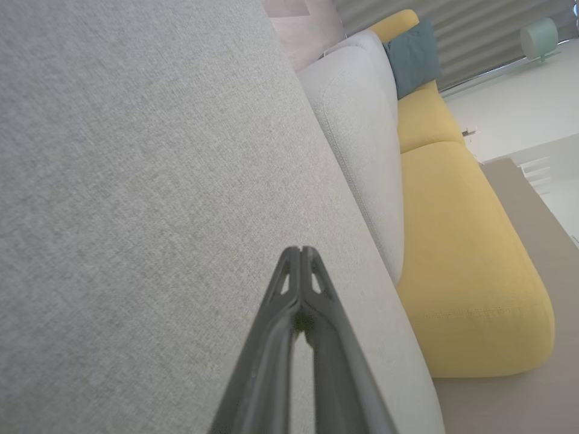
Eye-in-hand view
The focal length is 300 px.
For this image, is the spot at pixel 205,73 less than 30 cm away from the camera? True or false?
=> true
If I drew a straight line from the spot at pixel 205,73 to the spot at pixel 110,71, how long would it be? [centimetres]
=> about 7.3 cm
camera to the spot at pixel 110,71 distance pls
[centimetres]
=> about 14.7 cm
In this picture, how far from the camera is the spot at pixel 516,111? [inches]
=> about 81.2 in
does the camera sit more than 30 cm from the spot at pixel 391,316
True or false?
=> true
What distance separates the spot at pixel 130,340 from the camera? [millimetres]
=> about 123 mm
